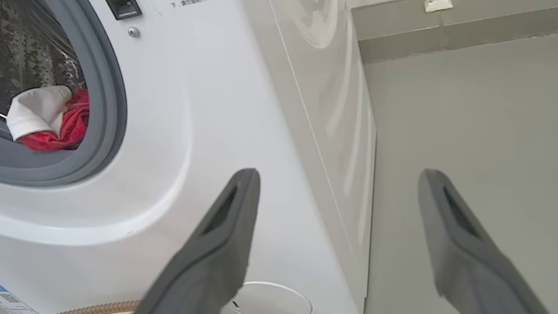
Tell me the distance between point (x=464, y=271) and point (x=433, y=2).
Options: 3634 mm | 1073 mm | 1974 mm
1073 mm
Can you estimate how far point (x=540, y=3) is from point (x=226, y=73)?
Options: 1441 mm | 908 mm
908 mm
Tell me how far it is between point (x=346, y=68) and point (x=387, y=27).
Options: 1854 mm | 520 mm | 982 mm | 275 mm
520 mm
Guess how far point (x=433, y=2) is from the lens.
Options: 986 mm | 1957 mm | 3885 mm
986 mm
